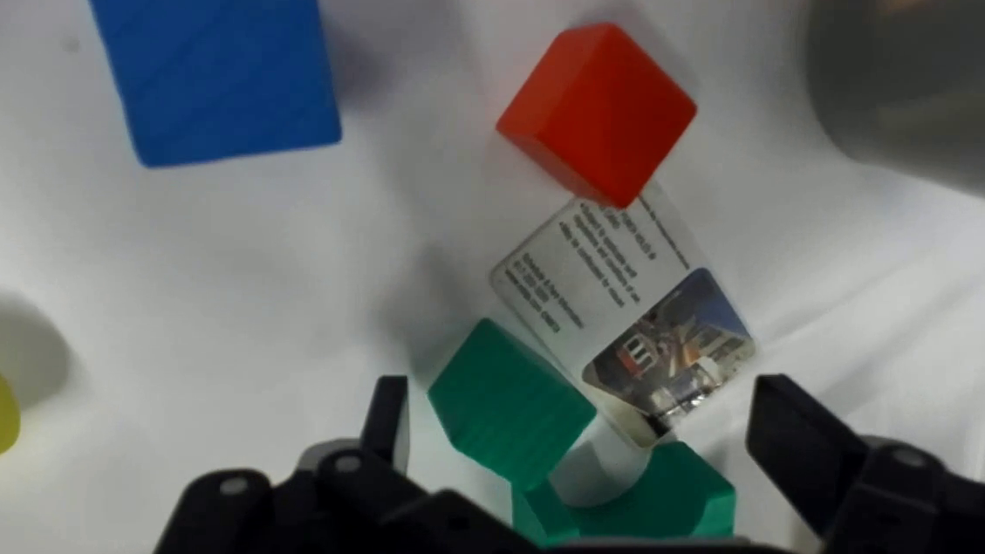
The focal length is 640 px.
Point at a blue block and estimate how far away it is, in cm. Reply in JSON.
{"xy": [222, 74], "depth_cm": 9.2}
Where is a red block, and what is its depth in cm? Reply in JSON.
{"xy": [601, 113], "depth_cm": 13.8}
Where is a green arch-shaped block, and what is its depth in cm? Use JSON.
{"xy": [648, 497], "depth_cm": 20.5}
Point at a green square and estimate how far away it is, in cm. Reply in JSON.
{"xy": [509, 401], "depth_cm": 15.8}
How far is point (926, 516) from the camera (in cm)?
9.2
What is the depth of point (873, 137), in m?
0.169
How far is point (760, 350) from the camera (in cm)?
20.7
